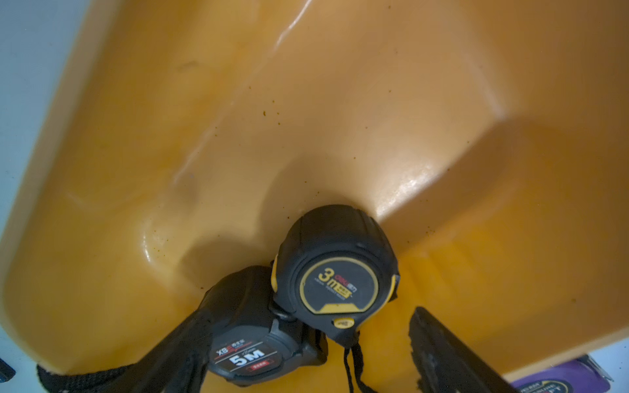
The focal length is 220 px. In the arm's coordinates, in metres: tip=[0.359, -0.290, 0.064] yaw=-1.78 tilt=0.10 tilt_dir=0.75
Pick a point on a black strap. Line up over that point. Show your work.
Black strap: pixel (357, 352)
Where the gripper would land: (313, 296)
Error right in the image: about 0.024 m
Error up in the image: about -0.043 m
Image right, in the arm's axes = (cos(yaw), sin(yaw)) = (cos(-1.78), sin(-1.78)) = (-0.208, -0.978)
Image up, in the arm's axes = (-sin(yaw), cos(yaw)) = (0.978, -0.208)
Move = error right * image right + error up * image up = 0.024 * (-0.208, -0.978) + (-0.043) * (0.978, -0.208) = (-0.047, -0.015) m
Goal = tip + move = (0.359, -0.290) + (-0.047, -0.015) = (0.312, -0.305) m
Length of the move = sqrt((-0.047)^2 + (-0.015)^2) = 0.049 m
Lined up already (within 0.02 m)? 0.049 >= 0.02, so no
